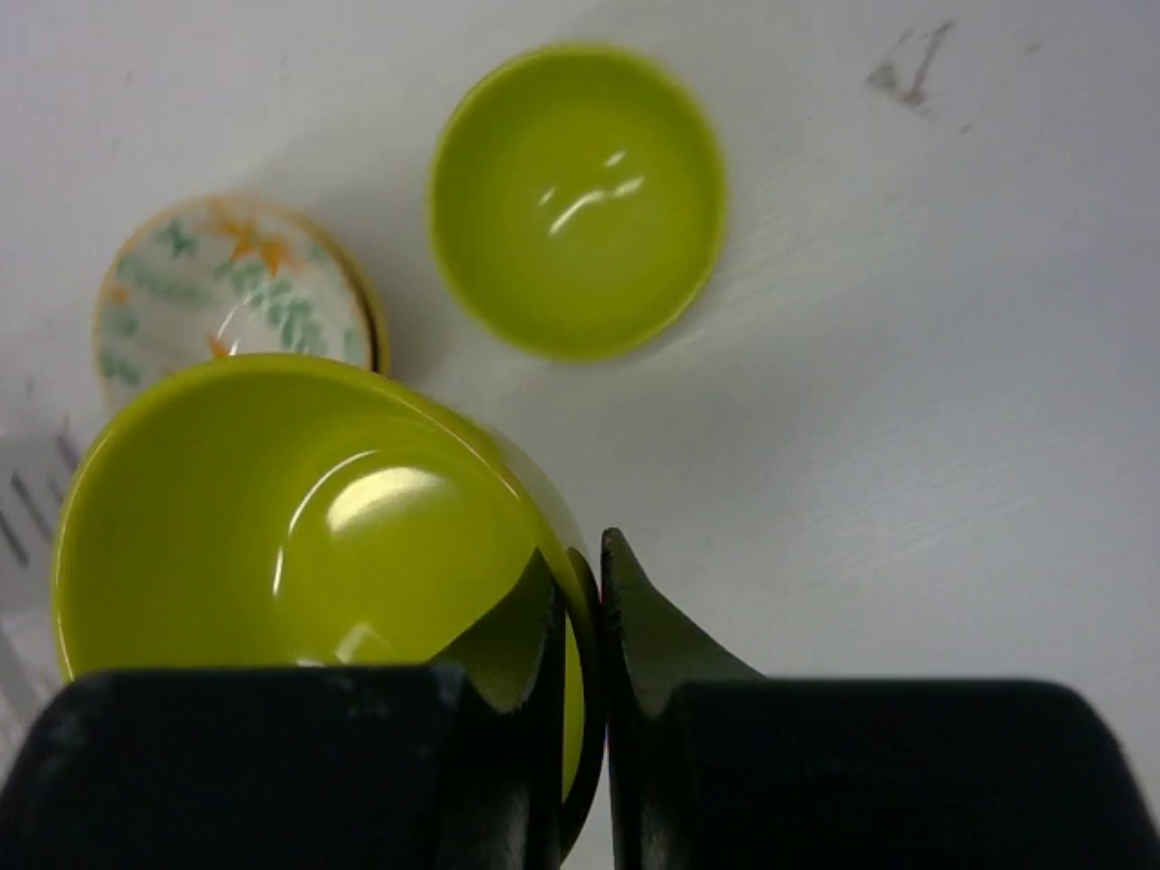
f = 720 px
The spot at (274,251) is 39 mm above the work surface.
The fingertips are 175 mm off the work surface.
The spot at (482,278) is 45 mm above the work surface.
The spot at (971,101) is 0 mm above the work surface.
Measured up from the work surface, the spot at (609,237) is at 19 mm.
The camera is 317 mm above the work surface.
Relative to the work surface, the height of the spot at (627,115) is 31 mm.
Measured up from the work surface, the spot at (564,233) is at 22 mm.
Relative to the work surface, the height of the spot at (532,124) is 38 mm.
